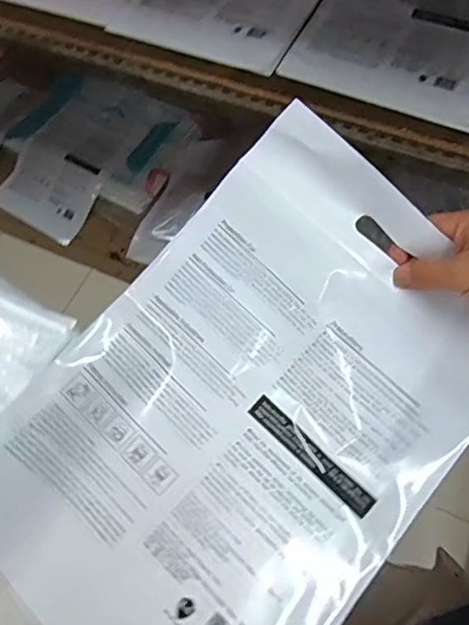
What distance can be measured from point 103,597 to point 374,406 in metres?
0.258

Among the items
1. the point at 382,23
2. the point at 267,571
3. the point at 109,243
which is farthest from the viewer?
the point at 109,243

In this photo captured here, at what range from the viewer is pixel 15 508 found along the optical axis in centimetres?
45.0

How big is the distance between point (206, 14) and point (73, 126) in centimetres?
84.9

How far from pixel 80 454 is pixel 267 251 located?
23.0cm

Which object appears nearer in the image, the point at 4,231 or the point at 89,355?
the point at 89,355

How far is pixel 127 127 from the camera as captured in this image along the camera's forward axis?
5.709ft

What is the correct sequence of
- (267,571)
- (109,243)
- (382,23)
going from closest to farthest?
(267,571), (382,23), (109,243)

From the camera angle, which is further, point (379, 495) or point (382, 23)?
point (382, 23)

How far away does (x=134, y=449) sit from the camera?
0.485 m

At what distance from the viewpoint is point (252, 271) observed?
0.499 metres

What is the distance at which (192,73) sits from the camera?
90.4 centimetres

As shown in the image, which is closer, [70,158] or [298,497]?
[298,497]

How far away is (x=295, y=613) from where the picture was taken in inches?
17.90

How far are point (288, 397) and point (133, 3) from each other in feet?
2.849

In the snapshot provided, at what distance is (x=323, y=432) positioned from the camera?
49.4cm

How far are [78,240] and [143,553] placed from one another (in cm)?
127.1

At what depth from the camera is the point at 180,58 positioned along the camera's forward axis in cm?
91.3

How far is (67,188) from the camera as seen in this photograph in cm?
164.2

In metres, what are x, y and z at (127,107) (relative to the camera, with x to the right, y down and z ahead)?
(-0.344, -0.660, 1.778)

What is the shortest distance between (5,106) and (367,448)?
1.836m

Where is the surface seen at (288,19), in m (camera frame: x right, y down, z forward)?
(0.092, -0.504, 0.953)

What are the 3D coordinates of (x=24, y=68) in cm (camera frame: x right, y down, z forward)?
(-67.3, -78.1, 174.4)
